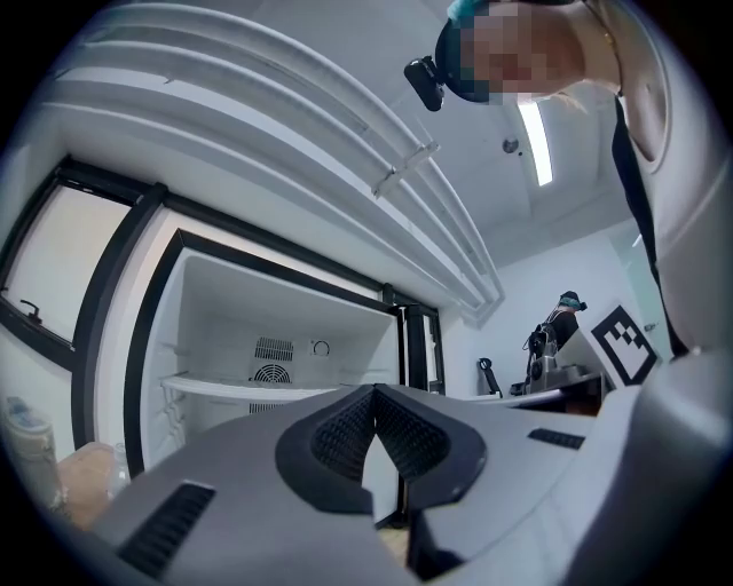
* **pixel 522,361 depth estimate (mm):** 1754
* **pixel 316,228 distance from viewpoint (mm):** 872
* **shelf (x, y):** 247,390
